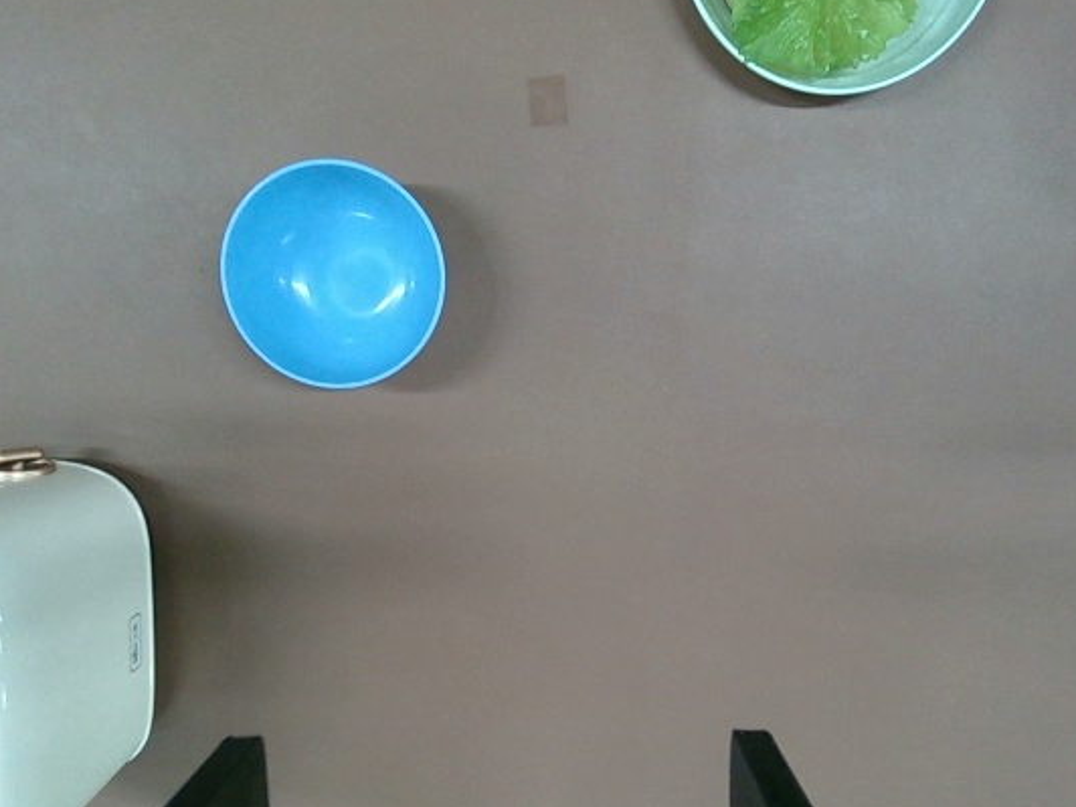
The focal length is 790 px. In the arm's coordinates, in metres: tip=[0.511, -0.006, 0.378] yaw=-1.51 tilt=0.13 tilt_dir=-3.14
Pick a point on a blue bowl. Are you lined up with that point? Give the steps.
Blue bowl: at (332, 251)
Spot straight below the gripper: (541, 418)
Offset right in the image ≈ -0.133 m
Offset up in the image ≈ 0.115 m
Image right, in the arm's axes = (cos(yaw), sin(yaw)) = (cos(-1.51), sin(-1.51)) = (0.061, -0.998)
Image up, in the arm's axes = (-sin(yaw), cos(yaw)) = (0.998, 0.061)
Move = offset right × image right + offset up × image up = -0.133 × (0.061, -0.998) + 0.115 × (0.998, 0.061) = (0.107, 0.140) m
Goal = tip + move = (0.511, -0.006) + (0.107, 0.140) = (0.618, 0.134) m
Length of the move = √(0.107² + 0.140²) = 0.176 m
Lined up (within 0.02 m)? 0.176 ≥ 0.02, so no
